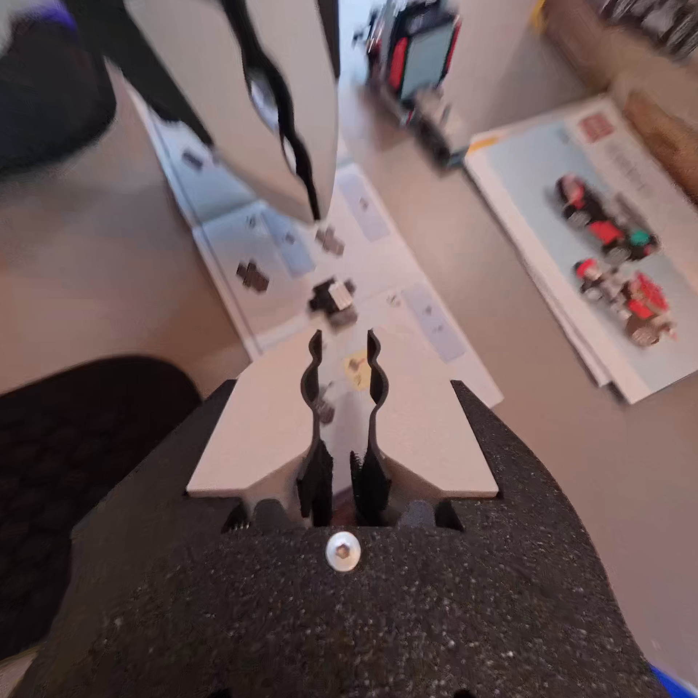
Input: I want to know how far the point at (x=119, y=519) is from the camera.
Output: 0.058 metres
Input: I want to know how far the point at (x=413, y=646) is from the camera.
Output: 0.041 metres
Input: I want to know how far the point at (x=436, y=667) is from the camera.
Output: 0.039 metres
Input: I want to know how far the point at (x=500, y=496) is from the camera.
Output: 0.063 metres
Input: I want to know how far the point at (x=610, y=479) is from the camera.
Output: 0.168 metres
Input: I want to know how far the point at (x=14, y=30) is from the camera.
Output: 0.218 metres
